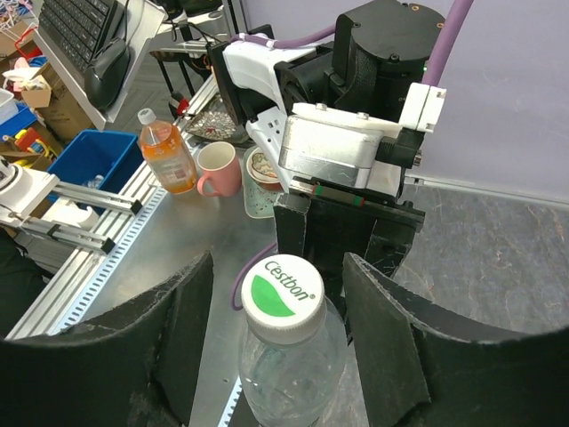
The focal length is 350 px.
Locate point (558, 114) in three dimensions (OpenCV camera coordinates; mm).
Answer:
(469, -170, 585)

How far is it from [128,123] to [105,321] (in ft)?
8.542

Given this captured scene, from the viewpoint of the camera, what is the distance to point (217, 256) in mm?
699

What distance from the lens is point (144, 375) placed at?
73mm

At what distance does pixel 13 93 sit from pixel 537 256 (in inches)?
107.19

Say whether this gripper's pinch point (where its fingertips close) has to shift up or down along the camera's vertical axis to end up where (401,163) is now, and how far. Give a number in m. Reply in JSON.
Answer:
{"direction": "up", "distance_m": 0.042}

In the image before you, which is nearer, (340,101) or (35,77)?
(340,101)

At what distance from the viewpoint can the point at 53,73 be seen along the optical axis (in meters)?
2.008

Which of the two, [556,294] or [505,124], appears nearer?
[556,294]

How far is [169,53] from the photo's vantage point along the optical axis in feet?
4.165

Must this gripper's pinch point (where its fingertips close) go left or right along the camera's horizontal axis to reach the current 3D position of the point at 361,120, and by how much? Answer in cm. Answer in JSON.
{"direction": "right", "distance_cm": 3.5}

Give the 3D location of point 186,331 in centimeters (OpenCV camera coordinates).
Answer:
(-2.9, 3.5, 10.4)

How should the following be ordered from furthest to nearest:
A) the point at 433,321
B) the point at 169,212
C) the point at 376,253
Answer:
the point at 169,212
the point at 376,253
the point at 433,321

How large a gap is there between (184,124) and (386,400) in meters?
0.962

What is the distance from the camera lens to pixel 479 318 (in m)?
0.558

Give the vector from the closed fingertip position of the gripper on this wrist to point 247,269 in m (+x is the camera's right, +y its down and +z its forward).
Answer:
(-0.066, 0.085, 0.523)

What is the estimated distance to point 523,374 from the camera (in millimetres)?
45

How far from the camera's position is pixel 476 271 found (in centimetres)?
60.4

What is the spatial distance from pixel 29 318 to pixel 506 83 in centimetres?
97.8

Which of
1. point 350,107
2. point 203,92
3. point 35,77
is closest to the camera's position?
point 350,107

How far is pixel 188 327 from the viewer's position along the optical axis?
10.7 centimetres

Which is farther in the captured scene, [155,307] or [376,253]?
[376,253]

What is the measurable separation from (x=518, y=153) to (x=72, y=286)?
36.64 inches

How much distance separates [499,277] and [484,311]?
0.239ft

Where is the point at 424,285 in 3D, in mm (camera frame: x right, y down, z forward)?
(247, 124, 604)

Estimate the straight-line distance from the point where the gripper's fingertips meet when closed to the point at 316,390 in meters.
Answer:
0.069

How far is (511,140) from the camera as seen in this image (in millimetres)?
653
